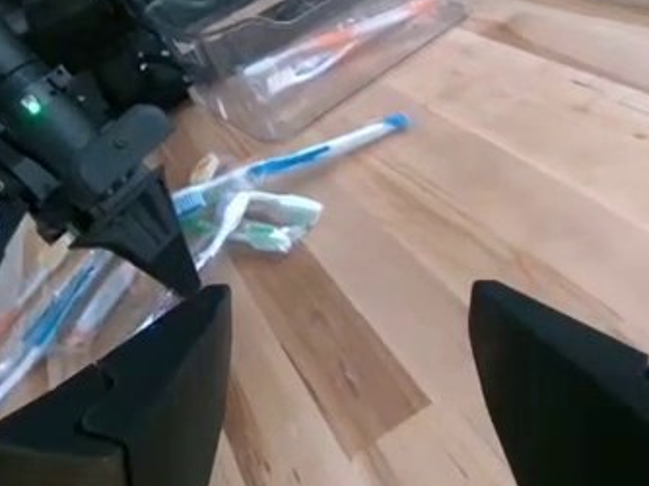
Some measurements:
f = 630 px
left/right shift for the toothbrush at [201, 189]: 8 cm to the left.
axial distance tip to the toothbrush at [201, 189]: 31 cm.
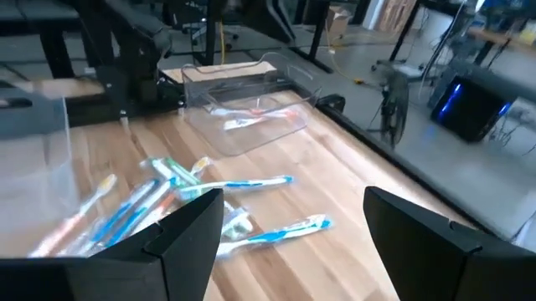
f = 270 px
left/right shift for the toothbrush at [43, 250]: 26 cm to the left.
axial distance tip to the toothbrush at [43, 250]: 14 cm.
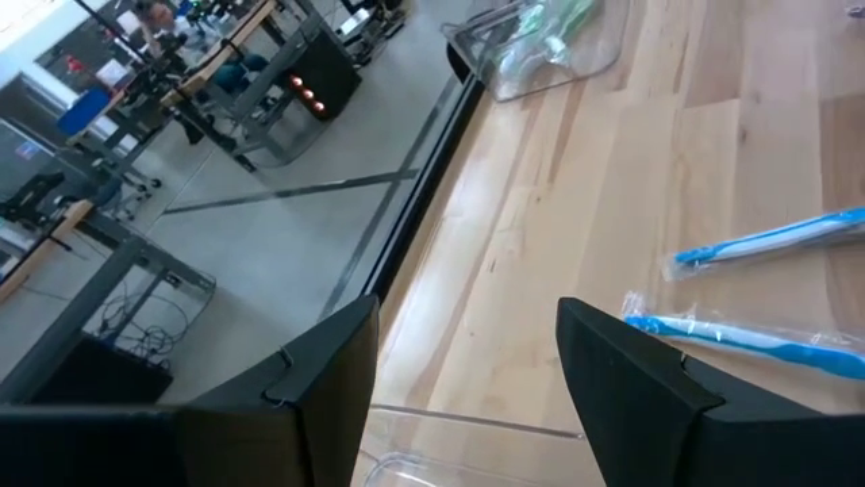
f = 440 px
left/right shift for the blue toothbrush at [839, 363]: 18 cm to the right.
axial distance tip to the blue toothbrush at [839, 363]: 7 cm.
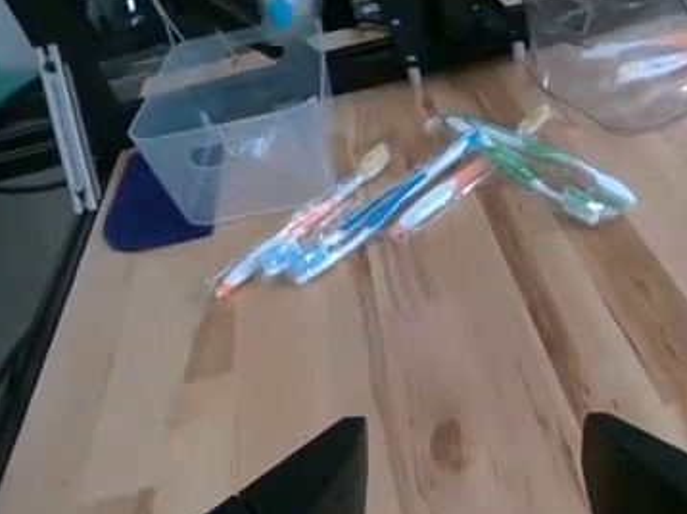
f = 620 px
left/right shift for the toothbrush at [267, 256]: 13 cm to the left.
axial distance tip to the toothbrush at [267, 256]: 34 cm.
